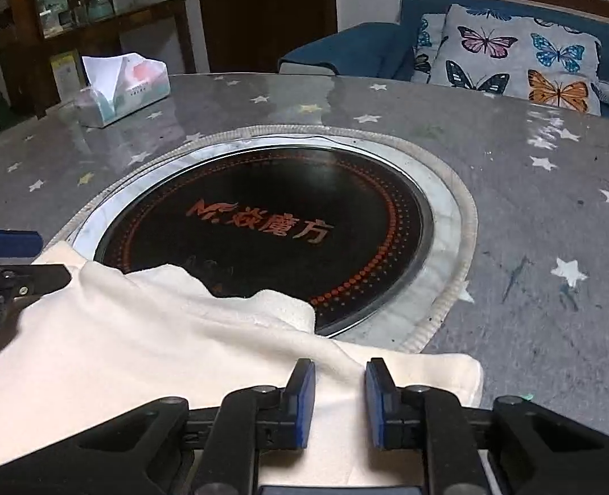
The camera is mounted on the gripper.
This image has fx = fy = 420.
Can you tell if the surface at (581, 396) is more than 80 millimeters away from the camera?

yes

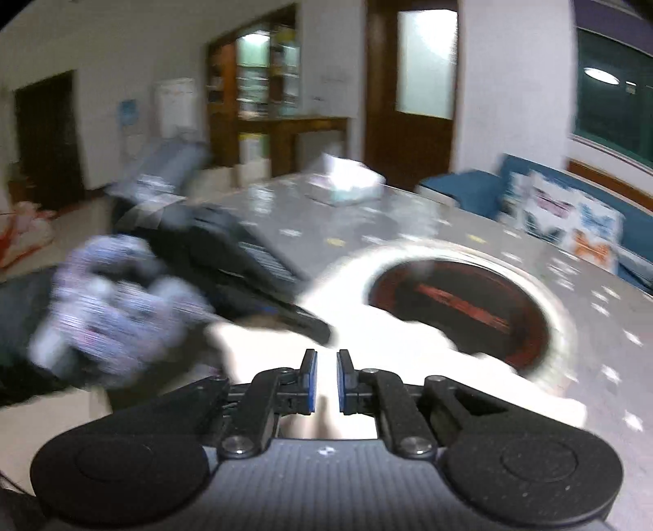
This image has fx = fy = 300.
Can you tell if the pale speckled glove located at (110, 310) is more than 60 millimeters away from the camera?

yes

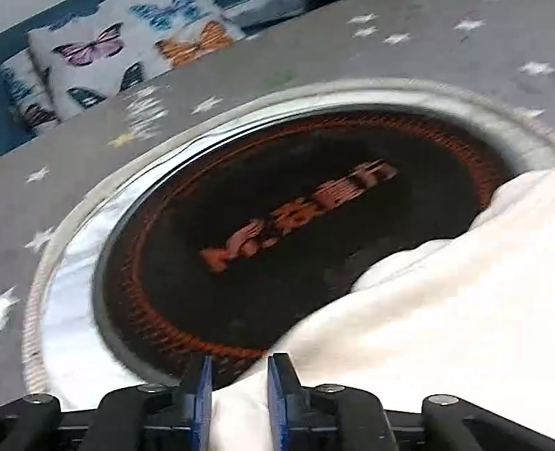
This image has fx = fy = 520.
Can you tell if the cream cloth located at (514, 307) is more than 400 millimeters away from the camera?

no

